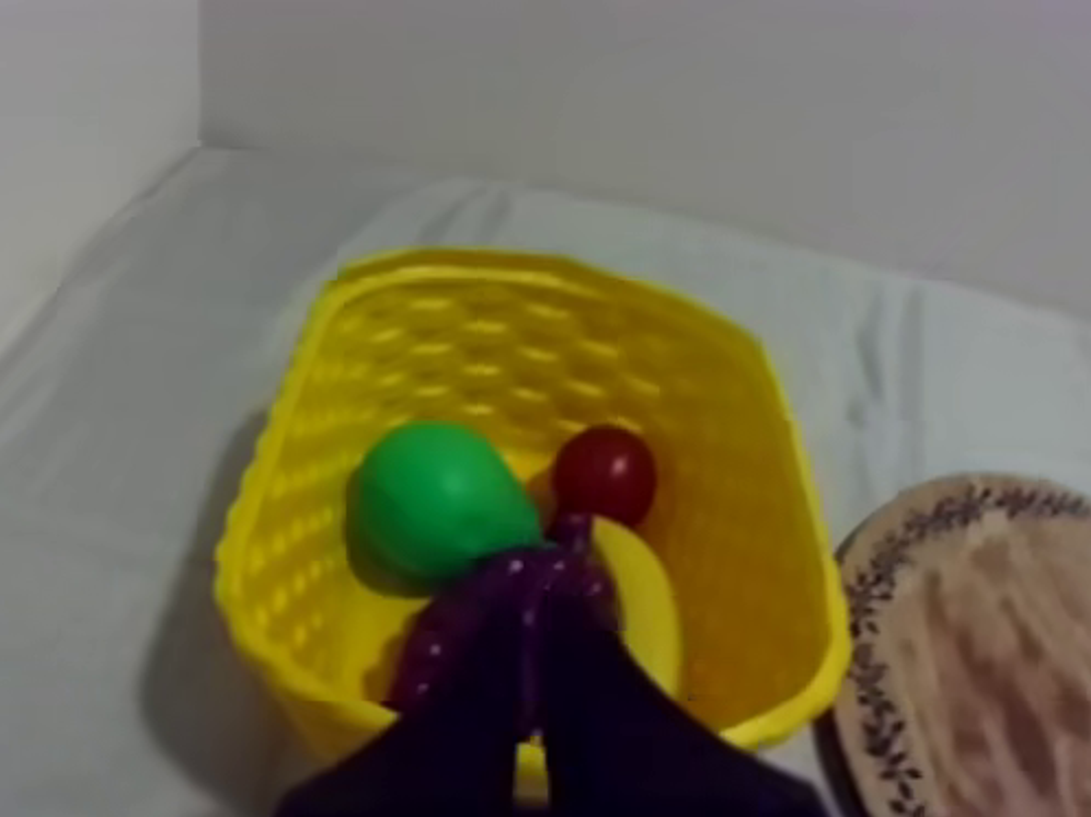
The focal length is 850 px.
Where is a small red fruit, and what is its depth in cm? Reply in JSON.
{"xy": [605, 474], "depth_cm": 37.8}
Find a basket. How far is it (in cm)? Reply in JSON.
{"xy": [741, 393], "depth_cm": 34.3}
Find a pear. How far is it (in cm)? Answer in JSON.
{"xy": [437, 500], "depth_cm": 33.0}
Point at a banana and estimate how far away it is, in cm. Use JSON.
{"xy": [647, 603], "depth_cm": 32.6}
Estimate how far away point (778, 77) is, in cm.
58.1
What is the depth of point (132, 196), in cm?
59.1
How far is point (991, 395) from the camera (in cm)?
52.1
